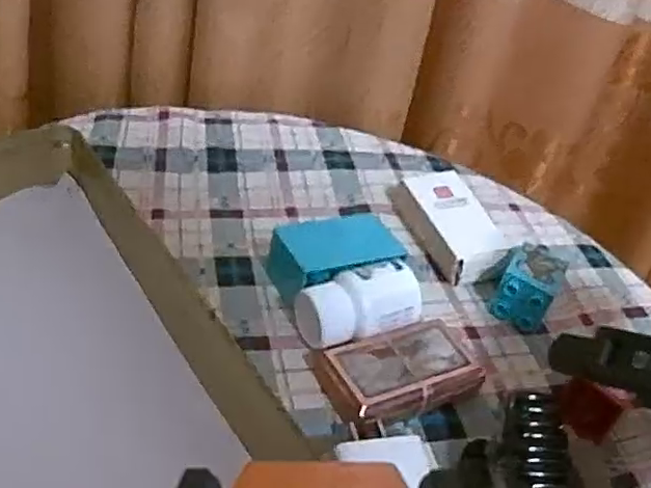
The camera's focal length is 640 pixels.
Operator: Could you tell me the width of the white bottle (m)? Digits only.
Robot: 0.033
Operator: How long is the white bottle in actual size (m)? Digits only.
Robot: 0.063
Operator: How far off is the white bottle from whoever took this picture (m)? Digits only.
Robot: 0.300
